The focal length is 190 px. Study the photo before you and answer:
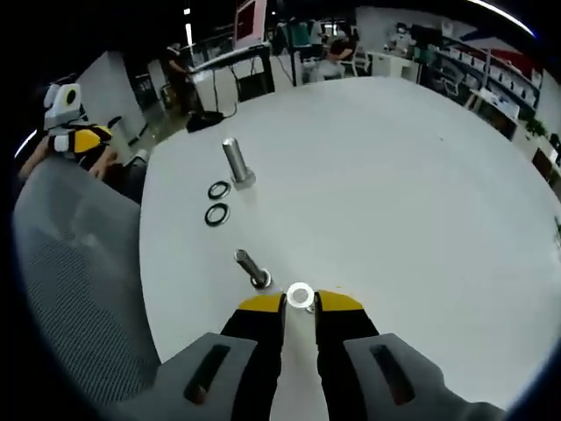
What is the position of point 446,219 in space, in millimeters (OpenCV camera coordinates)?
(197, 13, 178)

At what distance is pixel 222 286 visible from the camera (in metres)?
0.165

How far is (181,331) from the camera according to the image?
133mm

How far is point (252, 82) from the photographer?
65.80 inches

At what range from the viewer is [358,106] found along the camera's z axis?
398mm

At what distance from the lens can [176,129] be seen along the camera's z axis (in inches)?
96.74

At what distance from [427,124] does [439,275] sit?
38.5 cm

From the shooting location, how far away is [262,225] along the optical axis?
0.205 meters

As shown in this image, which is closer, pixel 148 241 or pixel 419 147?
pixel 148 241

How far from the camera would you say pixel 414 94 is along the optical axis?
20.10 inches

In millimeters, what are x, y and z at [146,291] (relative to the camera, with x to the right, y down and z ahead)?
(-183, 103, 160)

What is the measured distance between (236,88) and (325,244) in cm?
201.4

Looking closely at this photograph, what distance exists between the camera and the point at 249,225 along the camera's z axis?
207mm

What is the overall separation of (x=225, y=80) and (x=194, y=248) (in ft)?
6.411

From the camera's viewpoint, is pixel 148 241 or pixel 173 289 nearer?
pixel 173 289

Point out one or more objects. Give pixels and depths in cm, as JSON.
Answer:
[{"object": "short threaded steel stud", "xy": [253, 269], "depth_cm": 13.2}, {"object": "round white desk", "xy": [412, 193], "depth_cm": 21.0}, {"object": "taller steel stud", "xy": [236, 163], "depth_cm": 22.1}, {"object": "small silver washer", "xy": [299, 295], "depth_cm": 12.3}]

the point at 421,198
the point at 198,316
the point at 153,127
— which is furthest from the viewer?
the point at 153,127

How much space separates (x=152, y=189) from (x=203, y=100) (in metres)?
1.817
